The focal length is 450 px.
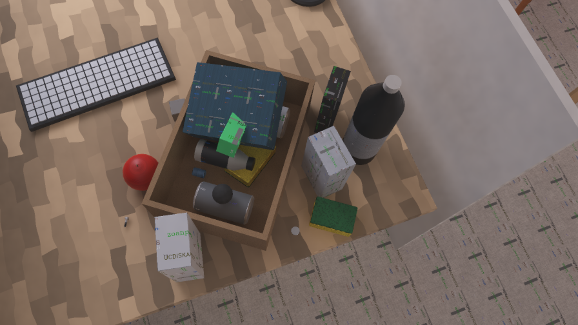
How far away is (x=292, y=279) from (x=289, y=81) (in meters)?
0.931

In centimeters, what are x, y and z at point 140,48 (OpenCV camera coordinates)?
(-37.5, -29.0, 114.7)

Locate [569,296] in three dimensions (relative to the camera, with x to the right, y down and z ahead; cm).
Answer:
(109.2, 52.0, 175.8)

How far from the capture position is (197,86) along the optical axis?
976mm

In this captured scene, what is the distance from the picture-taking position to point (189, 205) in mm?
1025

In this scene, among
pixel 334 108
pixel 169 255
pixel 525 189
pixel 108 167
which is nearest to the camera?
pixel 169 255

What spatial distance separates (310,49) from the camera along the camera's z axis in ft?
3.914

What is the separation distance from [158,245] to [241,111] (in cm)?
32.0

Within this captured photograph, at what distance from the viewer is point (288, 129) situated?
1.105 m

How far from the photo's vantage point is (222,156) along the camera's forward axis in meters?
0.979

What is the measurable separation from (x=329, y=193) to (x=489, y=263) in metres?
1.077

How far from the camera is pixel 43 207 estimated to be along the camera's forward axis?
100.7cm

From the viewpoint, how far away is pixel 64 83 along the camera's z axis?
43.29 inches

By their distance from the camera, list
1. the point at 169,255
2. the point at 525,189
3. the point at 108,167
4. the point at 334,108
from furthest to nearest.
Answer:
the point at 525,189 > the point at 108,167 > the point at 334,108 > the point at 169,255

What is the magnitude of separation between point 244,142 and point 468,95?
51.0cm

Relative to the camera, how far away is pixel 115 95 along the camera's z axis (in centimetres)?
109.9

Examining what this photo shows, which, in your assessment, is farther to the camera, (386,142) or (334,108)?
(386,142)

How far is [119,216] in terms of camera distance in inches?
39.75

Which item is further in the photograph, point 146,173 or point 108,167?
point 108,167

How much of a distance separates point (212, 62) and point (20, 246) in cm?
58.3

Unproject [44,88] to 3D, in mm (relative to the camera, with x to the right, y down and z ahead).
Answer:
(-589, -178, 1092)

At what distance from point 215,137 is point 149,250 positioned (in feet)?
0.946
